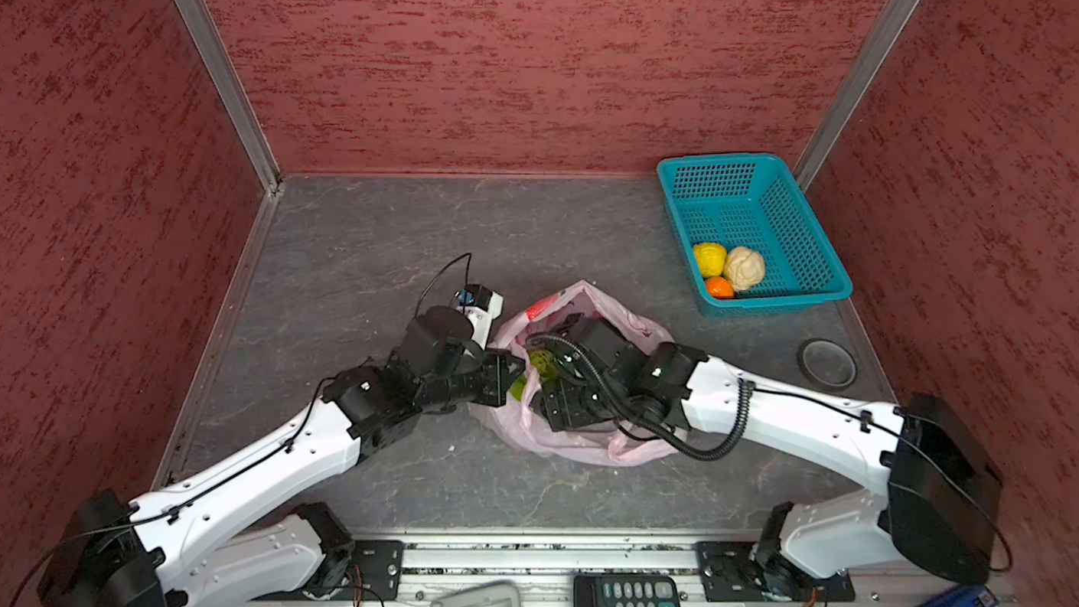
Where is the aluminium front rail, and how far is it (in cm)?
(544, 569), 76.8 cm
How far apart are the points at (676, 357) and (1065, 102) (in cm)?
59.1
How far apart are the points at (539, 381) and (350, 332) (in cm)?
41.4
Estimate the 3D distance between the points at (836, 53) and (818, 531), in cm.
84.7
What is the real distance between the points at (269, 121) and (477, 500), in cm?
85.3
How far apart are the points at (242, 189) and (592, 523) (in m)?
0.932
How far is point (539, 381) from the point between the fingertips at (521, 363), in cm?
4.7
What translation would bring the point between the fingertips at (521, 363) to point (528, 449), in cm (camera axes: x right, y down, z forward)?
0.9, 10.6, -3.7
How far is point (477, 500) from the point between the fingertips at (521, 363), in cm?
22.6
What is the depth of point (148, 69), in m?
0.859
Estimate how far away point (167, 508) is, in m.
0.433
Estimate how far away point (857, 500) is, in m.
0.548
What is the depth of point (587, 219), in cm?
117.3
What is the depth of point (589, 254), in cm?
111.3
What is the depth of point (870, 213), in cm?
104.8
